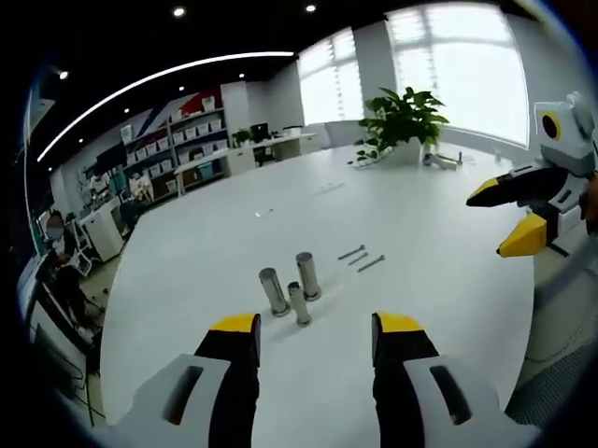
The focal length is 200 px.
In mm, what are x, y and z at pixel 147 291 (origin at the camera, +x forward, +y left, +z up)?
(270, 317, -121)

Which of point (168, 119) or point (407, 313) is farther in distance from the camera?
point (168, 119)

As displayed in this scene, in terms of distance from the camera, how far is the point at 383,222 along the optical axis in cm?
38.5

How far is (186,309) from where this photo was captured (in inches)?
9.39

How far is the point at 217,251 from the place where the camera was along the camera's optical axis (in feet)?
1.208

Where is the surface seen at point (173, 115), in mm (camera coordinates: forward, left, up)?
(3336, 3349, 2764)

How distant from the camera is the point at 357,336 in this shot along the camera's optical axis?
190 mm

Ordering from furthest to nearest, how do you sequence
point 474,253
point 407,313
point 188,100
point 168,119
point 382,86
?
point 188,100, point 168,119, point 382,86, point 474,253, point 407,313

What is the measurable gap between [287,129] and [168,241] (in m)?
3.707

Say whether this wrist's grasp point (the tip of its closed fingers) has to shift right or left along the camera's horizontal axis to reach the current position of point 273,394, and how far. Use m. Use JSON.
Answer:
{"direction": "left", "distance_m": 0.040}

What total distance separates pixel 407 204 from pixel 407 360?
1.461ft

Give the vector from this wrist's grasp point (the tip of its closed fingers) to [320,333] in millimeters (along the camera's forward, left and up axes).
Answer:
(85, -6, -59)

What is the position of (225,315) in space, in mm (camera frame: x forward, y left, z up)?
(232, 116, -116)

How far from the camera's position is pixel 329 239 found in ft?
1.181

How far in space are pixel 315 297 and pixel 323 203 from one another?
0.296 m

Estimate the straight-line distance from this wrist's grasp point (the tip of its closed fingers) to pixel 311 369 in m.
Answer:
0.095

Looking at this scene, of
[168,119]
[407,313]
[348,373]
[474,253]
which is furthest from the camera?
[168,119]

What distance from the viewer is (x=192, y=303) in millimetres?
249

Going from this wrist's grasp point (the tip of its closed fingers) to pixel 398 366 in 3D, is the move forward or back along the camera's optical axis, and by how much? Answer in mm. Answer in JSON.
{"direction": "back", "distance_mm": 58}

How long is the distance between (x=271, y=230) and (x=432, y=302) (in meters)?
0.331

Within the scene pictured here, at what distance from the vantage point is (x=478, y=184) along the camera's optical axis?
0.534 m

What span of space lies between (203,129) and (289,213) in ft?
16.066

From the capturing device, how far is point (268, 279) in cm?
20.0

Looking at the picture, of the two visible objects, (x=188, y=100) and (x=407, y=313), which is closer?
(x=407, y=313)

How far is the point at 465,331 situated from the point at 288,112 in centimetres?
524.3

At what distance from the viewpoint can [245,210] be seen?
0.530 metres

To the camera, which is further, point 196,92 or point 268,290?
point 196,92
